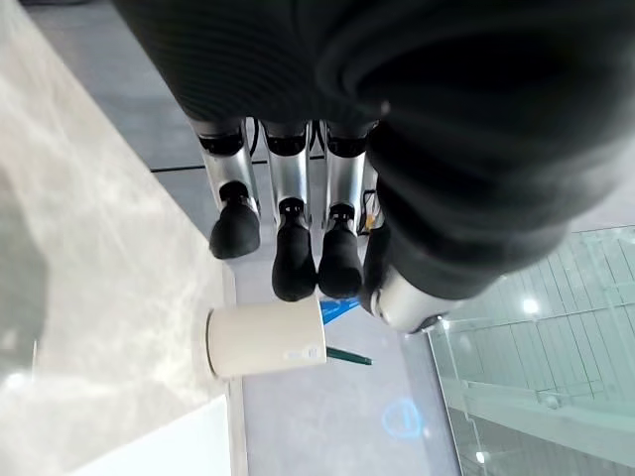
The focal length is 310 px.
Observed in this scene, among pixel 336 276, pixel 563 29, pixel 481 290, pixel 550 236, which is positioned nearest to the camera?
pixel 563 29

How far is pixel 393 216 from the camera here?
0.255 ft

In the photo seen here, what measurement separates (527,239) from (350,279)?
0.070 m

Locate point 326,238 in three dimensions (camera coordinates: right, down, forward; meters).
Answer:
(0.001, -0.009, 0.142)

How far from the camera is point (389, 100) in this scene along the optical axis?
5.4 centimetres

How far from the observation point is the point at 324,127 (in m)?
0.125

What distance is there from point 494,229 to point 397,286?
44mm

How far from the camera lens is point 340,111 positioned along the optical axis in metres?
0.072

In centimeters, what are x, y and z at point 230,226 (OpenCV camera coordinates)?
(-3.8, -1.2, 12.6)

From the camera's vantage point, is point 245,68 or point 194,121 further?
point 194,121

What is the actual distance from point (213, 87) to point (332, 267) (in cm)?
7.6

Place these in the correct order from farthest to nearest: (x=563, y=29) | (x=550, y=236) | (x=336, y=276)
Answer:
(x=336, y=276) > (x=550, y=236) > (x=563, y=29)

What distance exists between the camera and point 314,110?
0.072 m

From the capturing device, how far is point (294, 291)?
0.131 meters

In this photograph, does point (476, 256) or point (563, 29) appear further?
point (476, 256)

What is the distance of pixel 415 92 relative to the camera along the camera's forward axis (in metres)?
0.050

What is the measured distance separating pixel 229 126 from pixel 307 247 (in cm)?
5.9

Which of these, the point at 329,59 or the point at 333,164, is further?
the point at 333,164

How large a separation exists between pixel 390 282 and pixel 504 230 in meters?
0.048

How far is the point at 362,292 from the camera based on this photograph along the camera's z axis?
0.127 m

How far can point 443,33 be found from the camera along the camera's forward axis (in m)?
0.041

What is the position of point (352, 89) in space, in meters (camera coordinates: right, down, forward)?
(0.005, -0.031, 0.057)

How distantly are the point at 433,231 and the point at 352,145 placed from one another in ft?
0.216
